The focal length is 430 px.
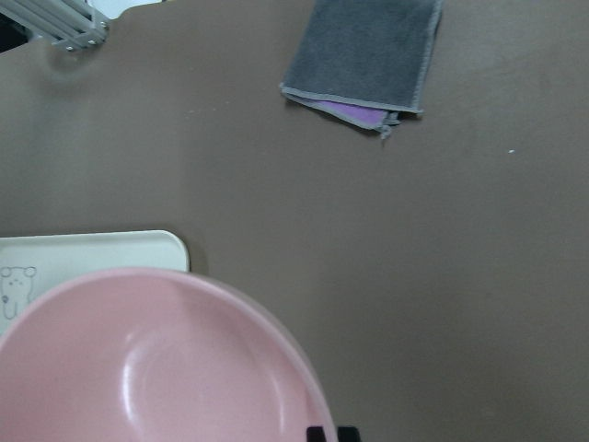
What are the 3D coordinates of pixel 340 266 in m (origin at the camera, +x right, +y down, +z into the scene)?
(0.041, 0.044, 0.395)

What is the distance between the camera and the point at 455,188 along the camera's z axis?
1.211 feet

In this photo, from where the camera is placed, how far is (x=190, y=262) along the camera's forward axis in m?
0.447

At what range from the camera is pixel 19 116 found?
1.811ft

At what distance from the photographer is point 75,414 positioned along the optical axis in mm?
200

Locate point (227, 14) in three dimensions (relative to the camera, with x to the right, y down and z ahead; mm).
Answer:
(-74, -224, 464)

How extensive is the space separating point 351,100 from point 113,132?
28.3cm

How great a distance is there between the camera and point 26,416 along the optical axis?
0.188m

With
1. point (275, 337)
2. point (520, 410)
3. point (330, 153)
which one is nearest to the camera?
point (275, 337)

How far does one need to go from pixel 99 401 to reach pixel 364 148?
0.295 meters

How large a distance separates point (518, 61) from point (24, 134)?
571 millimetres

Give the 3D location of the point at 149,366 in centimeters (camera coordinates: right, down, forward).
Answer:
(-7.1, 7.1, 20.7)

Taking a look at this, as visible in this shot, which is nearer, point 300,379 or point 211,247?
point 300,379

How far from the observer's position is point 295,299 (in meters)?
0.405

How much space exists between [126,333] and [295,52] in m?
0.331

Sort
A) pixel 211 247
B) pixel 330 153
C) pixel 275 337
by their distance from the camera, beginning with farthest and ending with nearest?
pixel 211 247 → pixel 330 153 → pixel 275 337

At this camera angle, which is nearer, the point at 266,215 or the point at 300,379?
the point at 300,379

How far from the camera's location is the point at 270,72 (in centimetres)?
44.0

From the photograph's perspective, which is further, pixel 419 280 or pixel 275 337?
pixel 419 280

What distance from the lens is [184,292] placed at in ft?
0.638

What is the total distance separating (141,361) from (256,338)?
0.195 ft

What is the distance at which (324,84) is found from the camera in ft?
1.338
